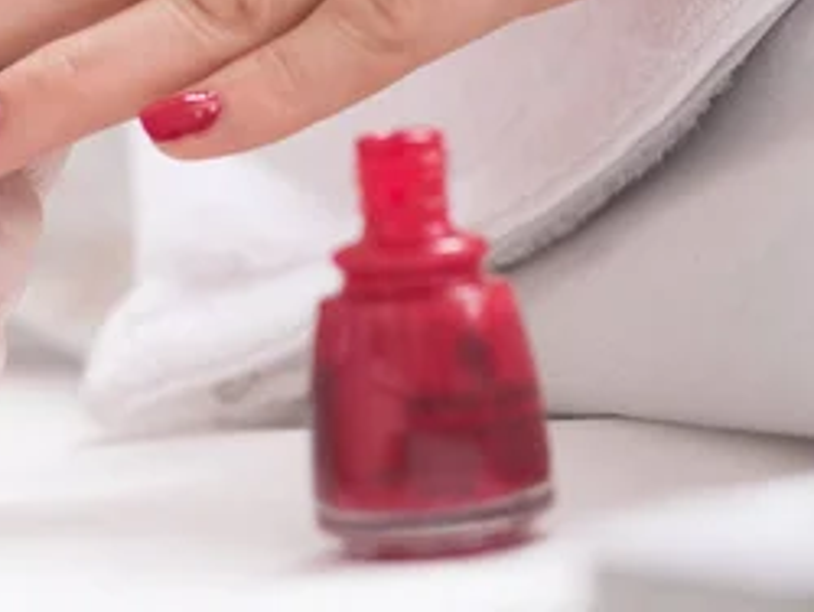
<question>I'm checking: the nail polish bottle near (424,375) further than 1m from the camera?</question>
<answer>No.</answer>
